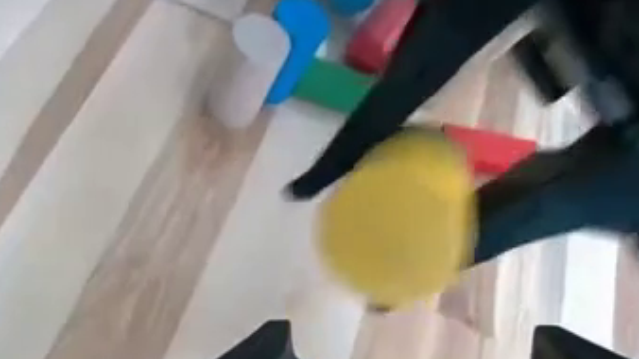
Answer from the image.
Q1. Say which is nearer to the lens: point 101,84 or point 452,112.
A) point 101,84
B) point 452,112
A1. A) point 101,84

Q2. Could you figure out which of point 488,337 and point 358,146 is farther away?
A) point 358,146
B) point 488,337
A2. B) point 488,337

Q3. Which sits further from the lens, point 95,121 or point 621,301?
A) point 621,301
B) point 95,121
A3. A) point 621,301

Q4. From the camera, how far is point 239,125?
A) 35.6 cm
B) 16.8 cm
C) 75.4 cm
A4. A) 35.6 cm

Q5. How far is point 488,337 to point 358,146?
A) 15.7 cm
B) 24.0 cm
A5. B) 24.0 cm

Q6. Estimate, in the real 3D scene, the distance from point 101,84 to point 239,125.
A) 7.4 cm
B) 13.5 cm
A6. A) 7.4 cm

